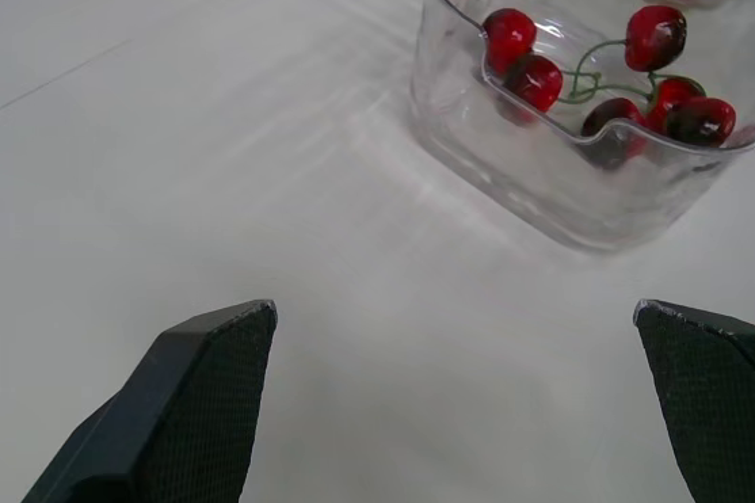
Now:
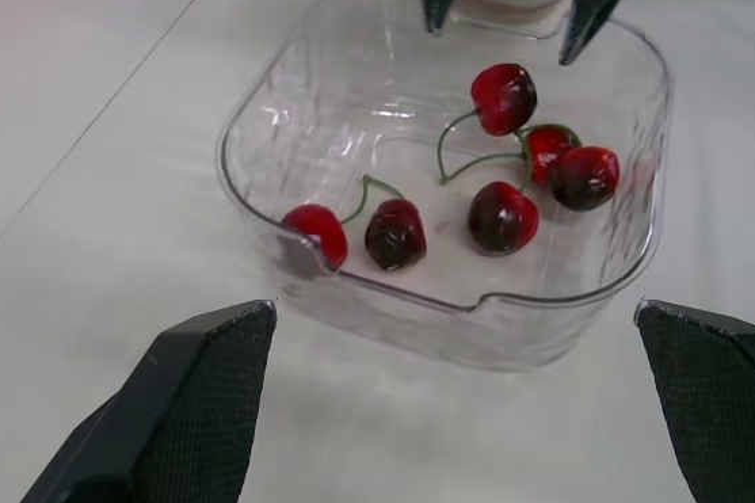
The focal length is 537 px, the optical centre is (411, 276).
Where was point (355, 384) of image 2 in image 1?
[448, 208]
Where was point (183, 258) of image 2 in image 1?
[337, 69]
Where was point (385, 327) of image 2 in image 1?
[487, 178]
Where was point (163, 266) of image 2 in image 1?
[319, 68]
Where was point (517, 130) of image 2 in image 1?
[653, 72]
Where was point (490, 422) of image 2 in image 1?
[550, 278]
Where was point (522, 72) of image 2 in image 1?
[681, 20]
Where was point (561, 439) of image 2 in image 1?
[606, 314]
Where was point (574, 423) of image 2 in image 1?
[621, 307]
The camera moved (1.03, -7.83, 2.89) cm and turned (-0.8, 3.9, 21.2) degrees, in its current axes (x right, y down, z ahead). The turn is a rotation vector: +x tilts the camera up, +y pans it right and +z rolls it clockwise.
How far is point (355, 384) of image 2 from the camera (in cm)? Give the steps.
In image 1: (448, 208)
Lens distortion: small
Without the rotation = (448, 208) rotated by (0.8, -3.9, -21.2) degrees = (384, 198)
Parallax in y = 198 - 384 = -186 px
Pixels from centre = 198 - 276 = -78 px
Depth = (focal length · move down - pixels from centre · move ahead) / parallax = (537 · (-7.83) - (-78) · 2.89) / (-186) = (-4204.71 - (-225.42)) / (-186) = -3979.29 / (-186) = 21.4 cm
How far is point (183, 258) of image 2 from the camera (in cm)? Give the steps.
In image 1: (337, 69)
Lens distortion: small
Without the rotation = (337, 69) rotated by (0.8, -3.9, -21.2) degrees = (226, 106)
Parallax in y = 106 - 258 = -152 px
Pixels from centre = 106 - 276 = -170 px
Depth = (focal length · move down - pixels from centre · move ahead) / parallax = (537 · (-7.83) - (-170) · 2.89) / (-152) = (-4204.71 - (-491.3)) / (-152) = -3713.41 / (-152) = 24.4 cm
